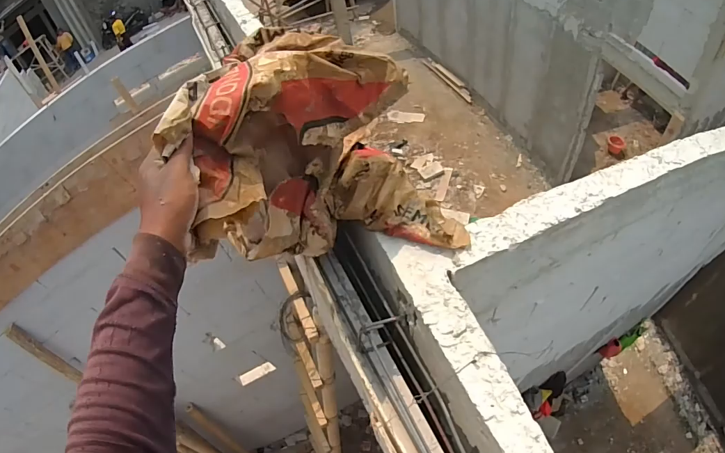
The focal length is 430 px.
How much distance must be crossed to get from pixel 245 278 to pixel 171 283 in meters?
1.644

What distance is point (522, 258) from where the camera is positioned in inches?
30.14

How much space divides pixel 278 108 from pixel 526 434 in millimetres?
553

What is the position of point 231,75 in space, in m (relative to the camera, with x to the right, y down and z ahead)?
(-0.148, -0.179, 0.456)

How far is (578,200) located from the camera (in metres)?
0.755

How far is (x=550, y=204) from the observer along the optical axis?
749mm

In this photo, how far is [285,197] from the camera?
0.715 meters

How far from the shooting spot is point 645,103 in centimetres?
785.0

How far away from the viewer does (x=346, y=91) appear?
1.927 feet

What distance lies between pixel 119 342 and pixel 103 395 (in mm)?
48

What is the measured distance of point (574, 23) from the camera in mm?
4464

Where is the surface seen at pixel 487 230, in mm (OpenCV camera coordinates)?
(217, 3, 732)

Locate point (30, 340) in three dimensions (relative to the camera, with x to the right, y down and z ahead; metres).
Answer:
(-1.408, 0.372, 1.360)

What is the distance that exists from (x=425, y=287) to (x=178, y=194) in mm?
428

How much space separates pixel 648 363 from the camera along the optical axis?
4254 mm

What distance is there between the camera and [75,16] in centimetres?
909.1
